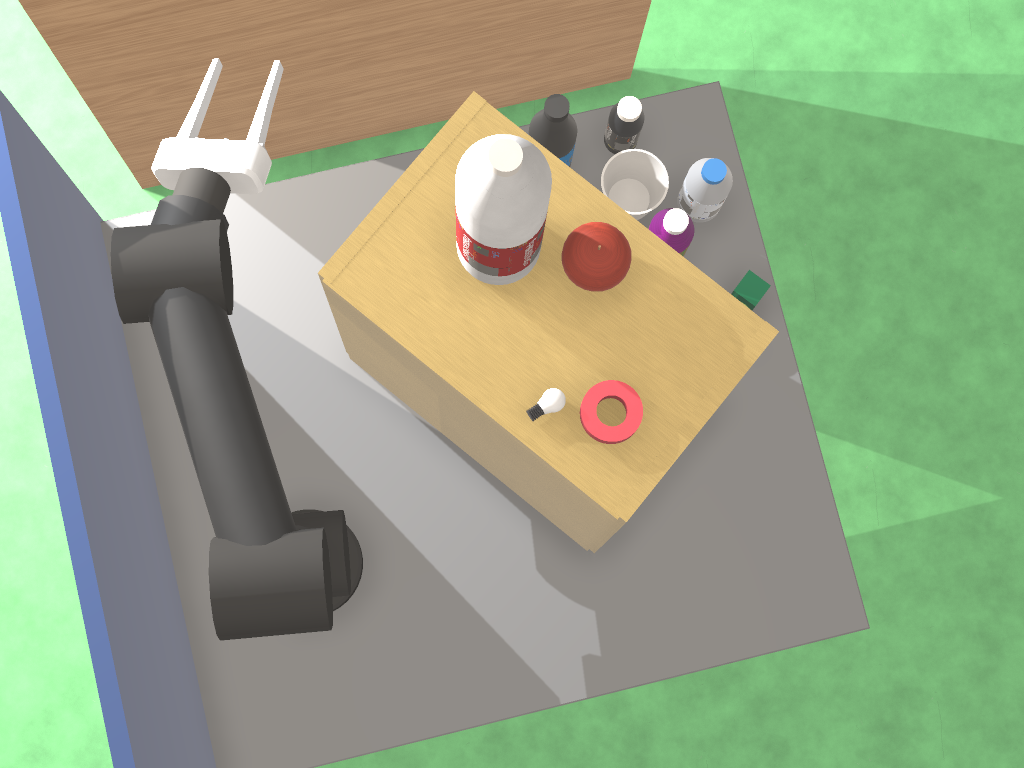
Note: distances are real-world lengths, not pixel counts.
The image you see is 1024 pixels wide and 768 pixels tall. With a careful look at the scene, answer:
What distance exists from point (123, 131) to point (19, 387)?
51.0 cm

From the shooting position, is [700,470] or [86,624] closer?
[86,624]

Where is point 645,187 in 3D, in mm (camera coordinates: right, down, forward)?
(175, -257, 2276)

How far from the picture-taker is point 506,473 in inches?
82.57

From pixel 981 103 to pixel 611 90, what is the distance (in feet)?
2.129

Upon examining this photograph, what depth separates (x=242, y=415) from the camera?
5.669 ft

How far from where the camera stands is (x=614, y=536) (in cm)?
220.2

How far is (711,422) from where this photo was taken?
2.230m

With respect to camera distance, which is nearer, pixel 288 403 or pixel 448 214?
pixel 448 214

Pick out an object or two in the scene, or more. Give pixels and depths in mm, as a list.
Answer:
- bulb (547,403): 1758 mm

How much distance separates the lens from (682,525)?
7.240ft

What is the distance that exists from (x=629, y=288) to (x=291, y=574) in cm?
45.8

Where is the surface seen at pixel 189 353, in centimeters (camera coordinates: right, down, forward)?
(-32.3, -3.1, 173.8)

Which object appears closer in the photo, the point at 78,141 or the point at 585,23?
the point at 585,23

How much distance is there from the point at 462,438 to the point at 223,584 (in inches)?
20.16

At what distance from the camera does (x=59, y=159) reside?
9.773 ft

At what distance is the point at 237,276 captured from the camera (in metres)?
2.245

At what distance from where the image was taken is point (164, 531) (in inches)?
85.63
